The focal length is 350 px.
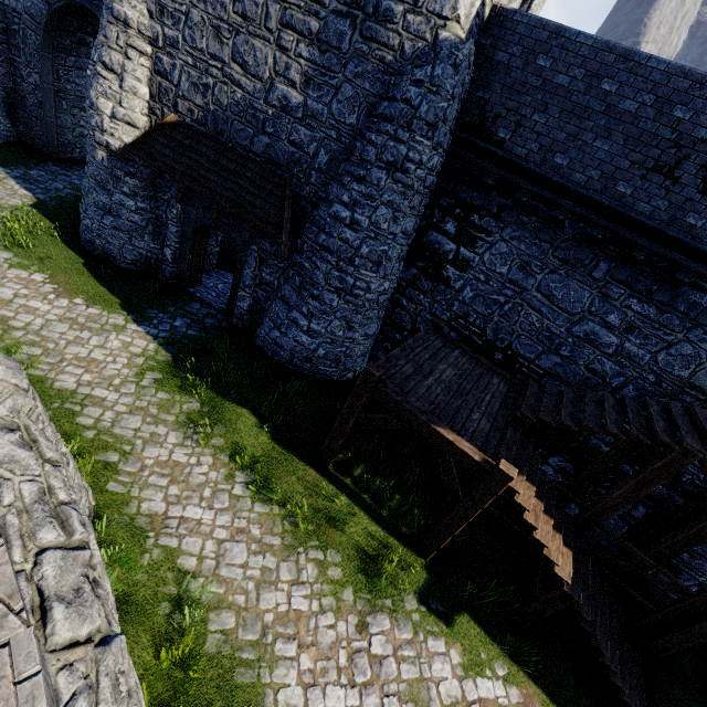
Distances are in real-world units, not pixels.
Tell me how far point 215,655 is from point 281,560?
1.77 m

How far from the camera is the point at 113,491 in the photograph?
6.62m

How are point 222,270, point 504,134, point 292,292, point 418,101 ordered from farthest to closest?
point 222,270
point 292,292
point 504,134
point 418,101

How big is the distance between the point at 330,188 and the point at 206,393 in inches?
251

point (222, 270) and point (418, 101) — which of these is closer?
point (418, 101)

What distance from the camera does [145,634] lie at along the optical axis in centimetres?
499

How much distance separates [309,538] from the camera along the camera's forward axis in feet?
24.3

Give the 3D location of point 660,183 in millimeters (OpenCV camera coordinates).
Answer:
(6545, -3620, 7547)

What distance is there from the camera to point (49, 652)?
8.23 ft

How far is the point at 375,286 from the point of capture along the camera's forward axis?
9.94m

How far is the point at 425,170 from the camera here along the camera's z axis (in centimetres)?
871

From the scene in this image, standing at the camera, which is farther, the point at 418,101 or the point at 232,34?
the point at 232,34

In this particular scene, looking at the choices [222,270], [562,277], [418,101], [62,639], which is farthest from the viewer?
[222,270]

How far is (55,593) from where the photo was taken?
276 centimetres

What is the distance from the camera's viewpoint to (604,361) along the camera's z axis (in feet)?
31.2

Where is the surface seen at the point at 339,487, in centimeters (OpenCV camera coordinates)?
(-33, 317, 836)

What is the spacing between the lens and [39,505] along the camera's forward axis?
10.5 ft

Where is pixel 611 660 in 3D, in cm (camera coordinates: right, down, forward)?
(485, 577, 665)

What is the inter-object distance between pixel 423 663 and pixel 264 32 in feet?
45.9

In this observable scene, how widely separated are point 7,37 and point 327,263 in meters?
19.6

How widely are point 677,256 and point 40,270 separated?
1722 centimetres

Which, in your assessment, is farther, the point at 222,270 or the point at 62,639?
the point at 222,270

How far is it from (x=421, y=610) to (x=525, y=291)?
824 centimetres
